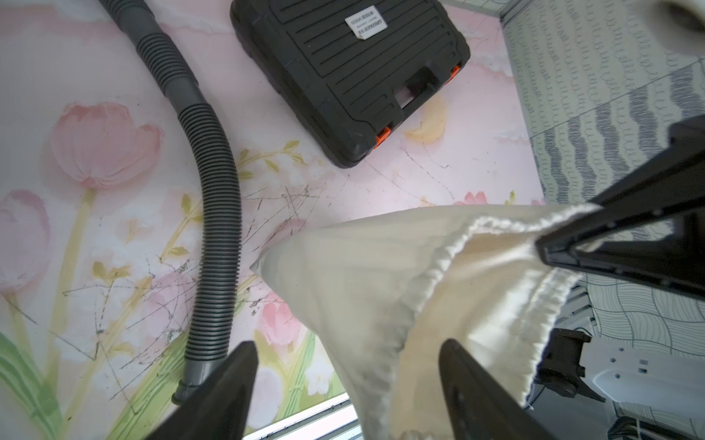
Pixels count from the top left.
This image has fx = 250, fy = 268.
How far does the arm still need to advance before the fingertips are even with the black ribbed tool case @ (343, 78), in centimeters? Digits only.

36.1

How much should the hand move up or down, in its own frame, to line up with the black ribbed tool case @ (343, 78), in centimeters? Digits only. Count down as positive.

-9.1

